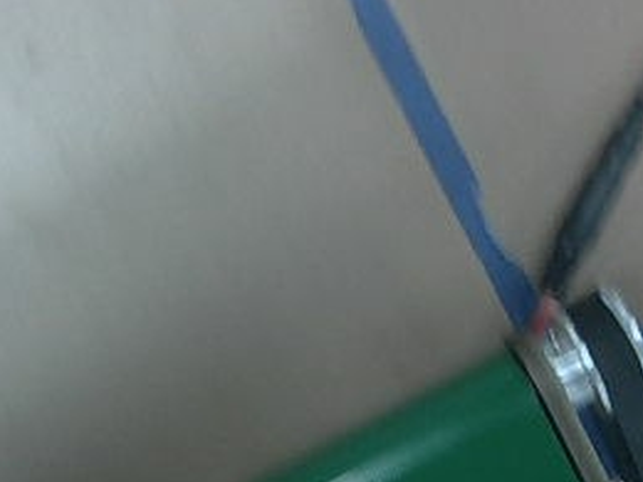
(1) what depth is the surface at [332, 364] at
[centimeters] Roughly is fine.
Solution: 33
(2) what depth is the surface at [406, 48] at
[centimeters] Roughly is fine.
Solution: 32
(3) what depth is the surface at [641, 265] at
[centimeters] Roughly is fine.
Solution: 33
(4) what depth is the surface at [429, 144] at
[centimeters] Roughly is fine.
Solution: 32
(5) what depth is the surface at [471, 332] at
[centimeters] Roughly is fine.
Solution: 33
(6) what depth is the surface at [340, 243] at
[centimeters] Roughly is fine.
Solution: 32
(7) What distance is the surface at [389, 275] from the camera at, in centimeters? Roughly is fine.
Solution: 32
